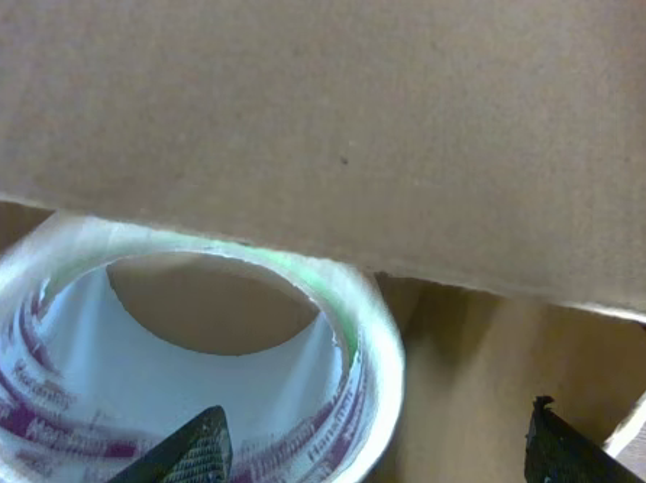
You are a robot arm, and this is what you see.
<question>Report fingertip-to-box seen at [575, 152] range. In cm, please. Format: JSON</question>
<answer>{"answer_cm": 6.4}</answer>
